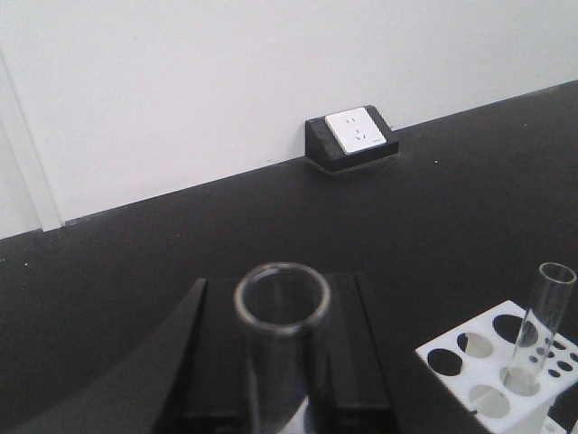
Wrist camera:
which of the white rack located at x=462, y=380 and the spot at pixel x=282, y=335 does the camera see from farther away -> the white rack located at x=462, y=380
which of the white socket located at x=357, y=130 and the tube located at x=282, y=371 does the camera see from farther away -> the white socket
which of the spot at pixel x=73, y=325 and the spot at pixel x=61, y=104 does the camera see from farther away -> the spot at pixel x=61, y=104
which of the spot at pixel x=432, y=197 and the spot at pixel x=322, y=371 does the camera see from farther away -> the spot at pixel x=432, y=197
